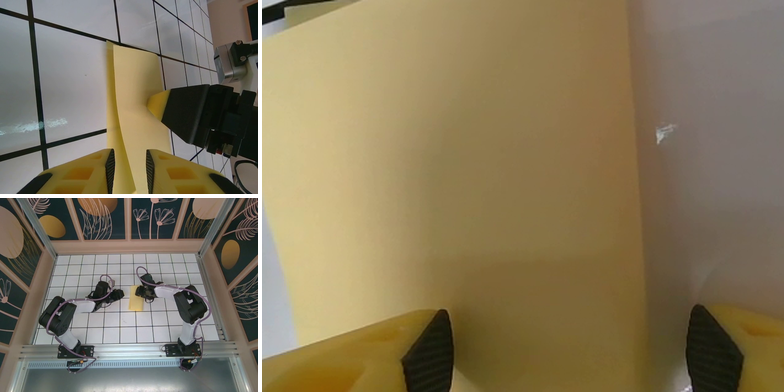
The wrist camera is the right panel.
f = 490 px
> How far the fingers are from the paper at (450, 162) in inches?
1.7
